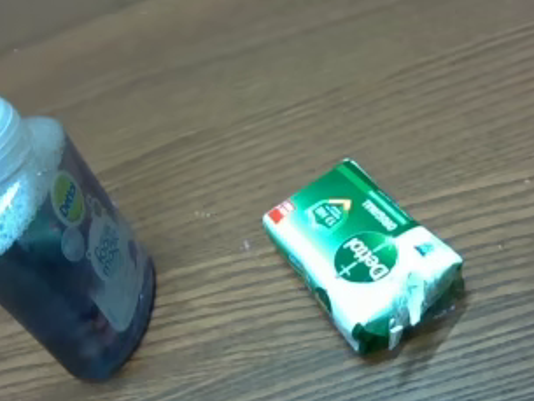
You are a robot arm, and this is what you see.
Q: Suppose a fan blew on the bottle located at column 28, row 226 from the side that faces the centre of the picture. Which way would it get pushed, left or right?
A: left
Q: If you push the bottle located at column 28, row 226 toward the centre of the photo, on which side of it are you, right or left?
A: left
